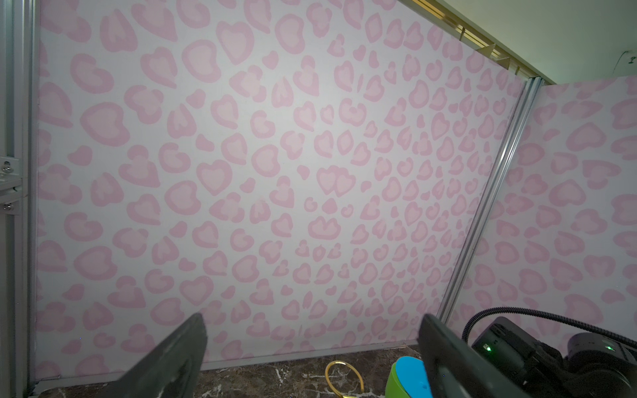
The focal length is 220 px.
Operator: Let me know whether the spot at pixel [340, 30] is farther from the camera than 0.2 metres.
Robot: Yes
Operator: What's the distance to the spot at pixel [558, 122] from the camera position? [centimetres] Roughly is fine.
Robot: 68 centimetres
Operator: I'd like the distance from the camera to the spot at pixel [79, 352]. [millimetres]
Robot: 483 millimetres
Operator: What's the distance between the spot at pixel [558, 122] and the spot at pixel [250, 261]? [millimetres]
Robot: 991 millimetres
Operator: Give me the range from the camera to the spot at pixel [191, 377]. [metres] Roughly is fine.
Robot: 0.08 metres
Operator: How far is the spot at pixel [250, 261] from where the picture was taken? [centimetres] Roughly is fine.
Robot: 57 centimetres
